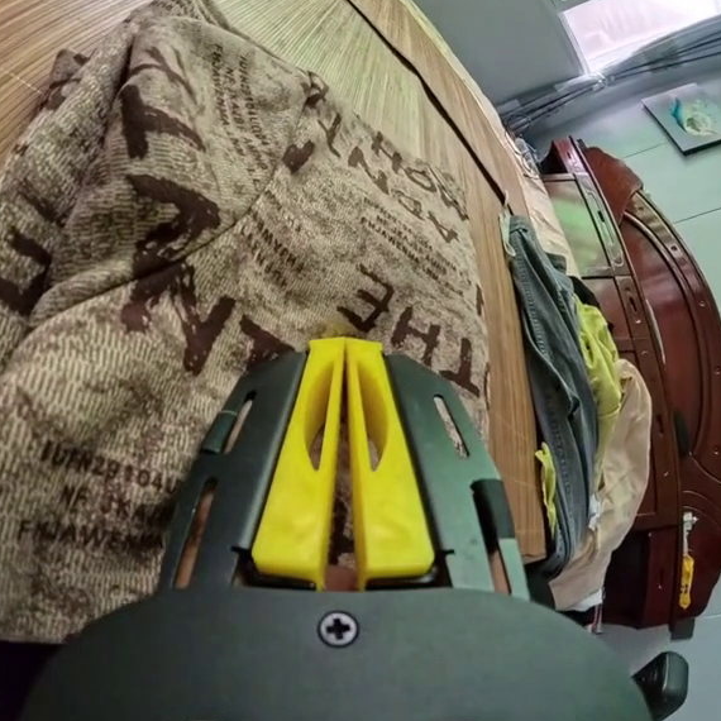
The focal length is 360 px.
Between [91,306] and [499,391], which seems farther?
[499,391]

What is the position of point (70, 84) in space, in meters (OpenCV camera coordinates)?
(-0.126, -0.122, 0.094)

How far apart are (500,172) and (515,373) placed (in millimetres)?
763

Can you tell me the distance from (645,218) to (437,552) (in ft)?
7.844

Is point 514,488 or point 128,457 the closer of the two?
point 128,457

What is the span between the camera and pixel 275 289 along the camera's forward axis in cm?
17.7

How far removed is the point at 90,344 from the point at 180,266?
4.9 cm

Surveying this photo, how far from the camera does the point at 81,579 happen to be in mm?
72

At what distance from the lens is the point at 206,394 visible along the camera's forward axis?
132 mm

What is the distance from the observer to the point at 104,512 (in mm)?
84

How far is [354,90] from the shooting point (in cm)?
39.8

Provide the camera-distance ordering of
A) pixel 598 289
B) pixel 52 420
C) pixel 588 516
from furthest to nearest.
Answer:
pixel 598 289 → pixel 588 516 → pixel 52 420

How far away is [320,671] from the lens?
41mm

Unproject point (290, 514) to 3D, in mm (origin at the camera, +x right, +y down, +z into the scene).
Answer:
(-14, 32, 70)

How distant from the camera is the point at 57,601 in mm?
63

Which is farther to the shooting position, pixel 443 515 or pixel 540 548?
pixel 540 548

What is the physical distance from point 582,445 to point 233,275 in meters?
0.735

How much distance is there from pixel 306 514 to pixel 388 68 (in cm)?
74.0

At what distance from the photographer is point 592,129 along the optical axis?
204.7 centimetres

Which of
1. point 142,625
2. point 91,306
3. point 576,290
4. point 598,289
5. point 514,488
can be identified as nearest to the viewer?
point 142,625

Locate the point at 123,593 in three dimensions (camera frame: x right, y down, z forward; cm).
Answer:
(-7.4, 7.5, 8.3)

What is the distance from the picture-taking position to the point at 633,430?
2.473 ft

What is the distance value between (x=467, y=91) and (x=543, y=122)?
5.186 ft
